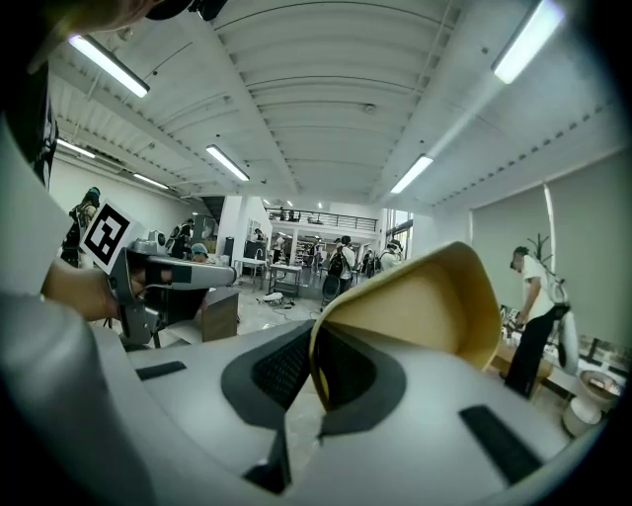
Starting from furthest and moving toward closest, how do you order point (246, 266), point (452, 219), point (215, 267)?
point (246, 266), point (452, 219), point (215, 267)

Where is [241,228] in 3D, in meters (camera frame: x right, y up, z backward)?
(-2.128, 0.623, -3.796)

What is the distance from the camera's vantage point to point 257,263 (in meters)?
3.673

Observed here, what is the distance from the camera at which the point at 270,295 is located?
2952mm

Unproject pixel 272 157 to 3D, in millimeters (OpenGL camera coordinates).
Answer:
(-817, 1633, -2282)

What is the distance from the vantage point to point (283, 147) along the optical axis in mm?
2111

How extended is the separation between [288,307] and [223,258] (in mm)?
2304

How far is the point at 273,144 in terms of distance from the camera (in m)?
1.960

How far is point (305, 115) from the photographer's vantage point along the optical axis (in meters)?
1.427

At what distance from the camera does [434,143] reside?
1.408 metres

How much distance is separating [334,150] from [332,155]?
136 millimetres

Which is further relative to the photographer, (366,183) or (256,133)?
(366,183)

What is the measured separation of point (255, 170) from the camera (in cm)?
290.7

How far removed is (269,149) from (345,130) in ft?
4.056

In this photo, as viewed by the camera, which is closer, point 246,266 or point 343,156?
point 343,156

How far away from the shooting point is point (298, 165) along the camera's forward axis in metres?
2.623

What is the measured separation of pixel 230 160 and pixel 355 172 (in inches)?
88.67
